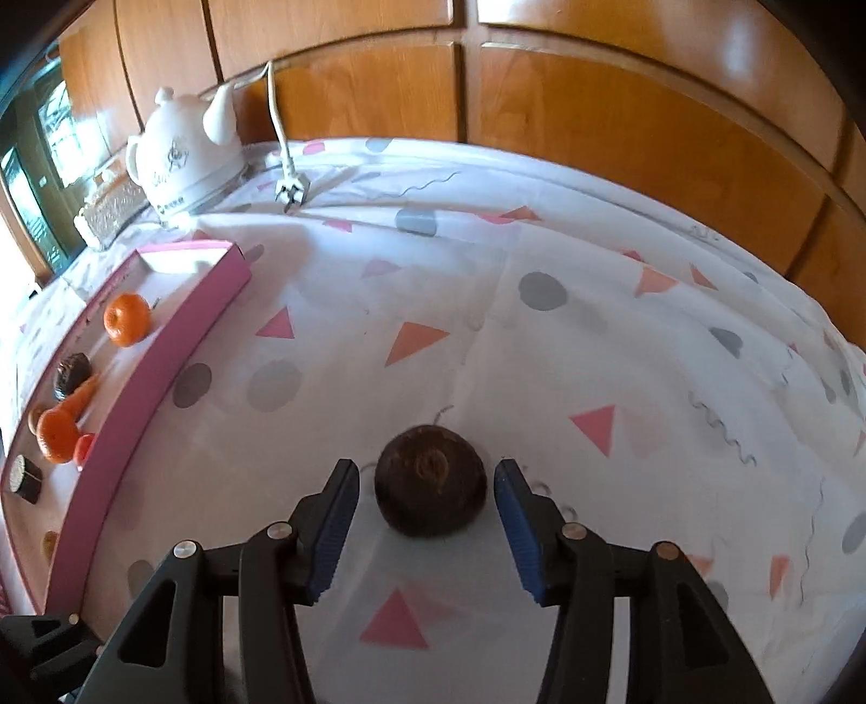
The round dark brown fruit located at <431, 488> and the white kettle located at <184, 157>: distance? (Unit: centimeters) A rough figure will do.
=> 43
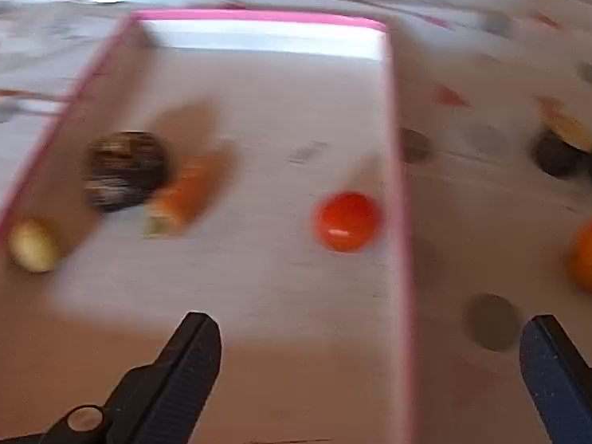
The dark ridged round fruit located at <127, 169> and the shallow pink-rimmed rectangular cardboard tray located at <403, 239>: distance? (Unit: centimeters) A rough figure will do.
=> 14
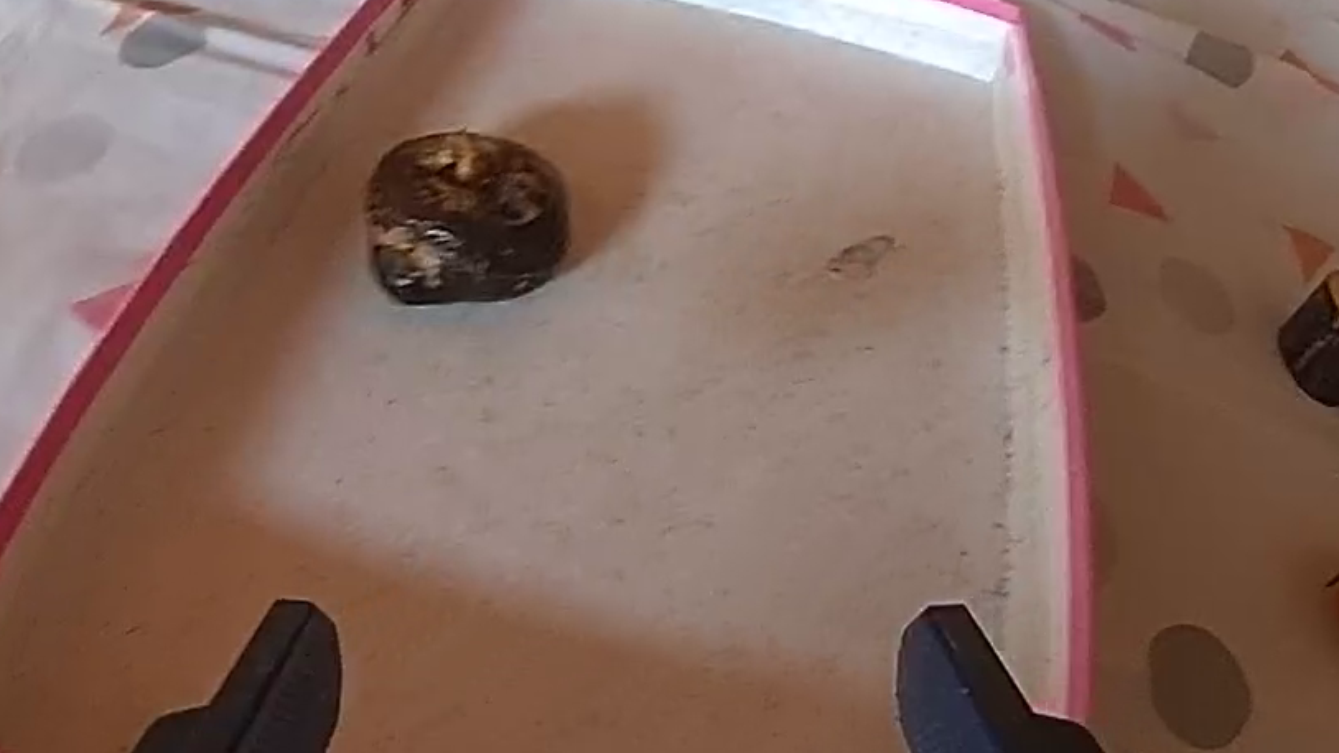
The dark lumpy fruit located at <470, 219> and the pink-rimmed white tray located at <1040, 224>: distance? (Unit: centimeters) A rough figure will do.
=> 14
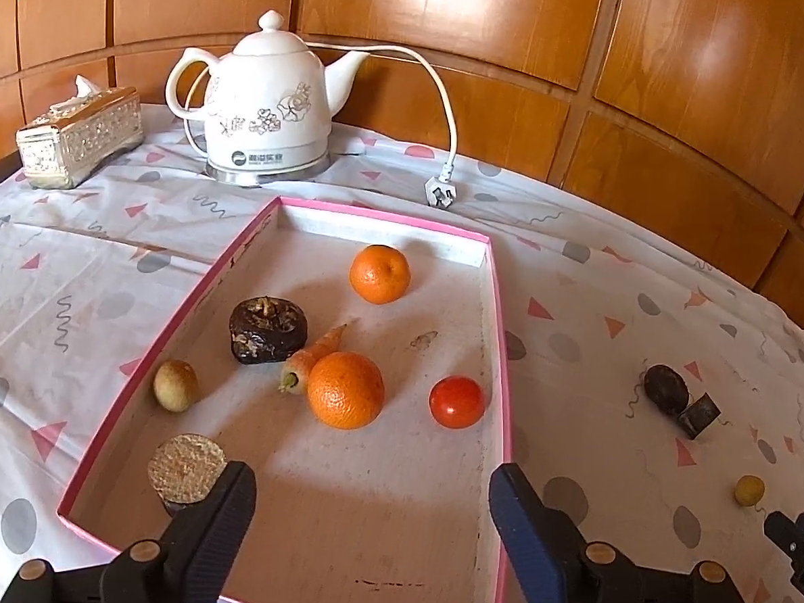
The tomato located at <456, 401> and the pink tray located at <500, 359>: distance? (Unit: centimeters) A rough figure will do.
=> 4
